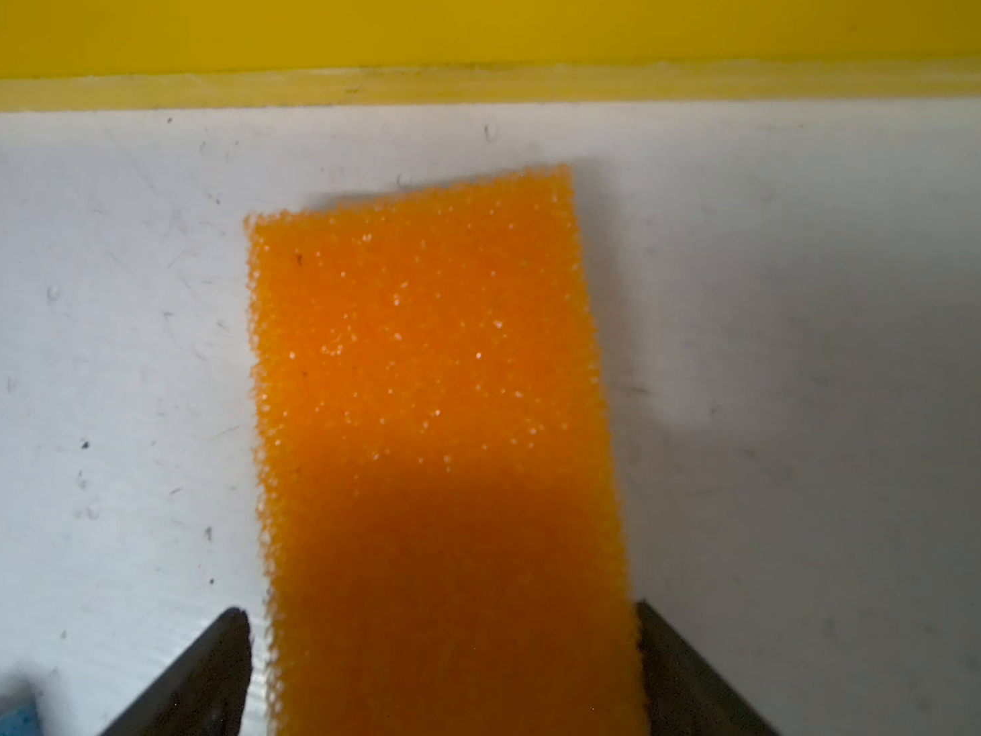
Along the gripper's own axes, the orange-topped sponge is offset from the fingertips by 0.3 cm to the left, 3.0 cm up and 0.8 cm forward.
